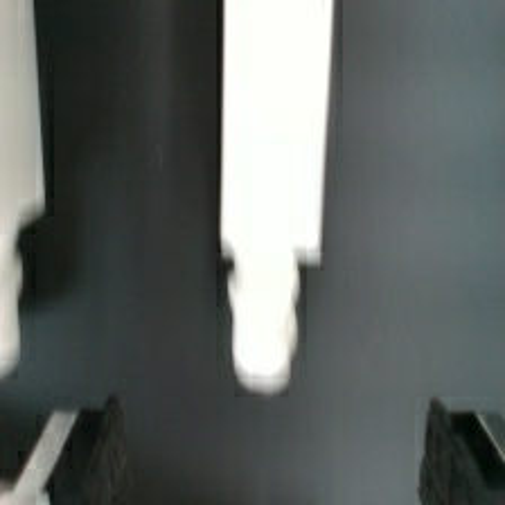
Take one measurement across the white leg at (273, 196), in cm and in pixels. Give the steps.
Physical size ≈ 3.0 cm
Endpoints: (222, 195), (321, 197)
Apparent size = √((321 − 222)² + (197 − 195)²) = 99 px
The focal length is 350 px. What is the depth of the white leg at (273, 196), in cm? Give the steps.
Depth = focal length × physical size ÷ apparent size = 350 × 3.0 ÷ 99 = 10.6 cm
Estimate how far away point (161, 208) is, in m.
0.134
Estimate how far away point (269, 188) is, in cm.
10.8
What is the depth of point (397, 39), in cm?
13.3
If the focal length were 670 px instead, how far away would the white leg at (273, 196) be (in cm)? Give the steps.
Depth = focal length × physical size ÷ apparent size = 670 × 3.0 ÷ 99 = 20.3 cm
